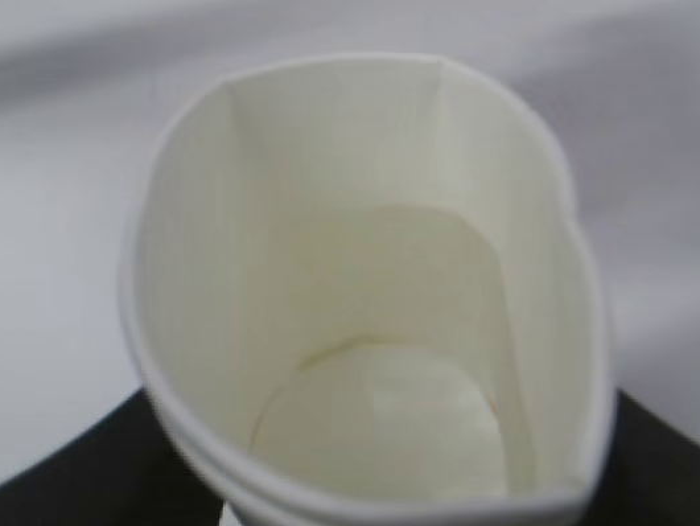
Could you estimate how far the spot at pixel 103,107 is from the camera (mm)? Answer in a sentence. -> Seen from the camera, the spot at pixel 103,107 lies at a depth of 378 millimeters.
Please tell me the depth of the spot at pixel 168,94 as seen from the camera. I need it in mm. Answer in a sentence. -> The distance between the lens and the spot at pixel 168,94 is 377 millimeters.
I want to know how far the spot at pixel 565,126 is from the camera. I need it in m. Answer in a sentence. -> The spot at pixel 565,126 appears at a camera distance of 0.308 meters.
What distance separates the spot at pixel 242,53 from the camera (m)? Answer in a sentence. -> The estimated depth of the spot at pixel 242,53 from the camera is 0.395 meters.
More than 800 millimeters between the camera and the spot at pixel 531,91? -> no
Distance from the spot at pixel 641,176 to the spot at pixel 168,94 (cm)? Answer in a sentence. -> The vector from the spot at pixel 168,94 to the spot at pixel 641,176 has a length of 26.0 centimeters.
